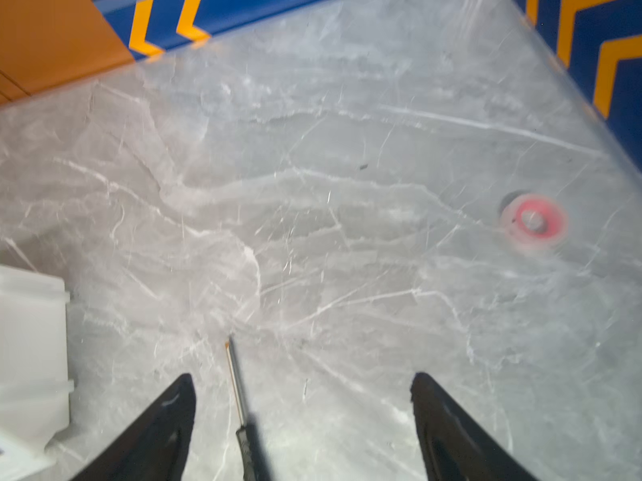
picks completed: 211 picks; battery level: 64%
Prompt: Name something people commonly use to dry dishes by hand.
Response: A tea towel

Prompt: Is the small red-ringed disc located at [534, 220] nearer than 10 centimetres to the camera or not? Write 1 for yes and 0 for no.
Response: 0

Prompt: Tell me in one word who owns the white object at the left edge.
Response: Unknown

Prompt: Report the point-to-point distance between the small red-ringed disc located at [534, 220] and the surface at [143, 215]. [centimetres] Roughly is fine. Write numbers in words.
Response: forty-three centimetres

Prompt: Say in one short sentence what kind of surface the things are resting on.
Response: They are on a grey, marble-patterned surface with pale veins.

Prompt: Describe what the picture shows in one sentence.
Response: A gripper's two dark fingers hover over a grey marbled surface with a small red ring, a thin dark tool and a white object on it, and blue and orange areas along the edges.

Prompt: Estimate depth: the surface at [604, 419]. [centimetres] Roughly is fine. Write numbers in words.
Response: twenty-two centimetres

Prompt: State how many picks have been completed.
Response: 211 picks

